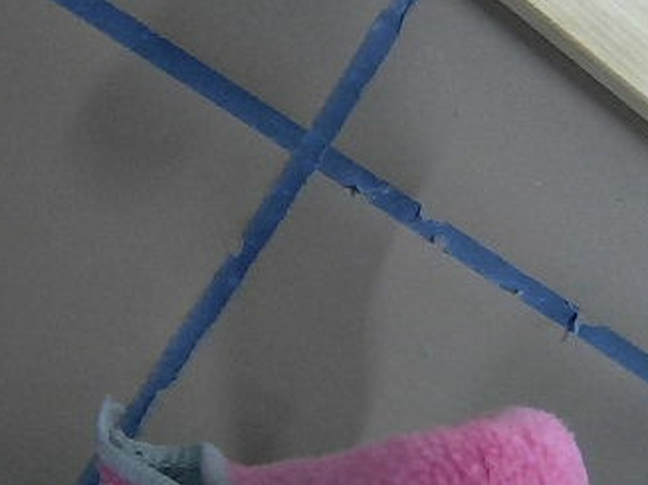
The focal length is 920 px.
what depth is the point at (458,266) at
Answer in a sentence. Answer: It's 35.1 cm away.
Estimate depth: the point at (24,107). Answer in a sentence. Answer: That's 31.5 cm.
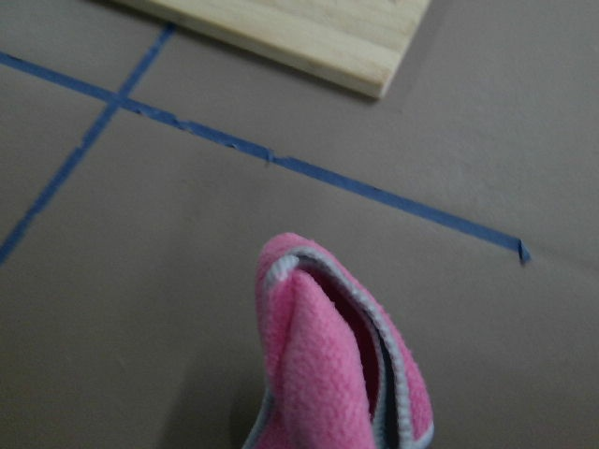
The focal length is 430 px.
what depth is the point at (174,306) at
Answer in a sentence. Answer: It's 26.7 cm away.
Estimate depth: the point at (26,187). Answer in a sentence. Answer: That's 29.6 cm.
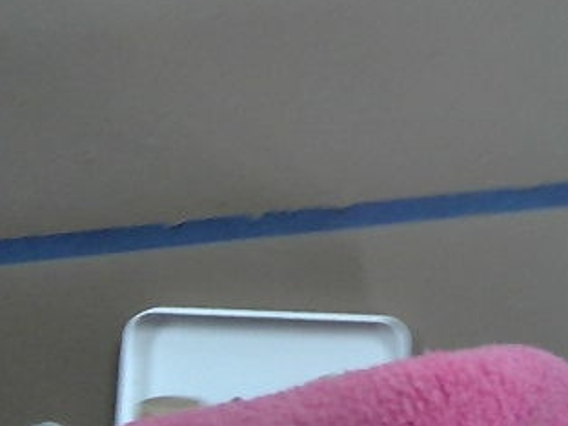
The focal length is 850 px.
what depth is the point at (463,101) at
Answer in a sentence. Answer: It's 32.9 cm away.
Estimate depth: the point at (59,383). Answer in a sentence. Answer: That's 33.5 cm.
